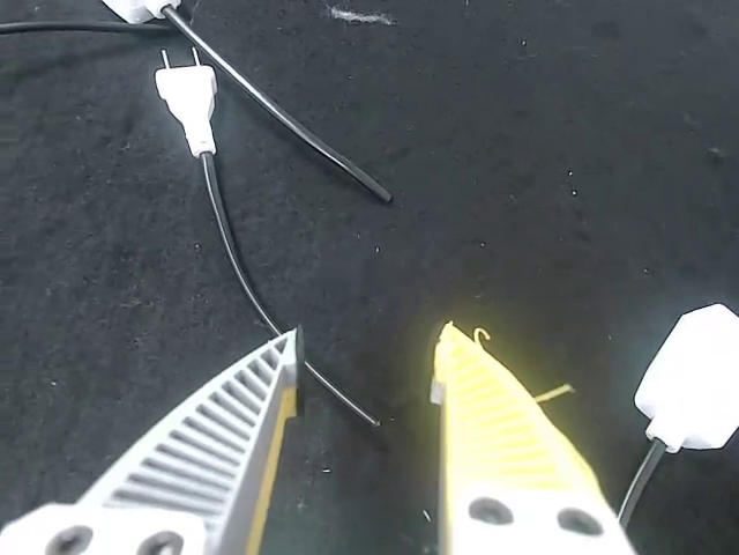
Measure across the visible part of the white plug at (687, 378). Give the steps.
Actual span ≈ 5.2 cm
Opposite edges: (687, 313), (687, 446)
Apparent span = 446 − 313 = 133 px
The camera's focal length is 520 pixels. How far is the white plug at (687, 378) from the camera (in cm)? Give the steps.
Depth = focal length × actual span / apparent span = 520 × 5.2 / 133 = 20.3 cm
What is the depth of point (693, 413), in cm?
18.2
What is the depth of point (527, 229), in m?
0.220
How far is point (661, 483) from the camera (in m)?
0.186
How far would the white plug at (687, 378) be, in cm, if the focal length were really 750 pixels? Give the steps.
Depth = focal length × actual span / apparent span = 750 × 5.2 / 133 = 29.3 cm
